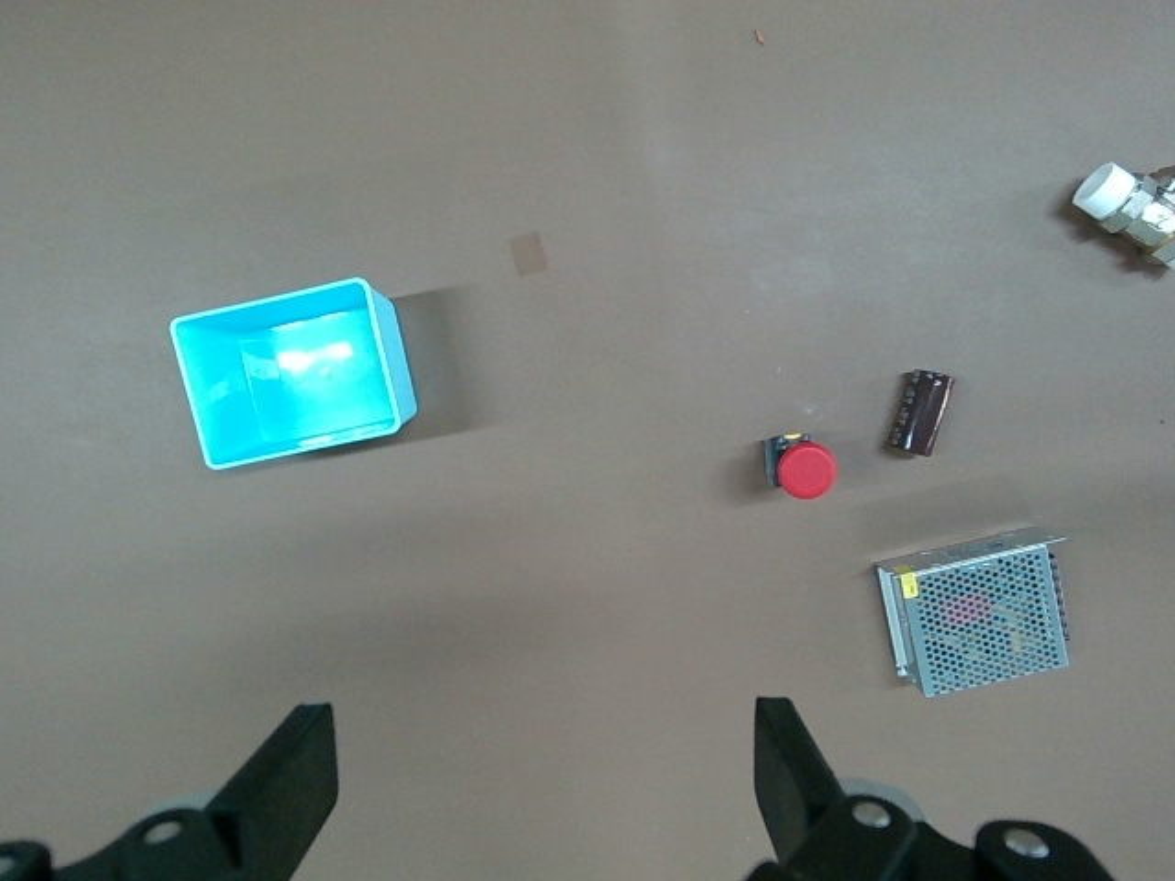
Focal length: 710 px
Tell me if the red button located at (805,468) would slide into a 7 cm opening without touching the sides. Write 1 for yes and 0 for no.
=> 1
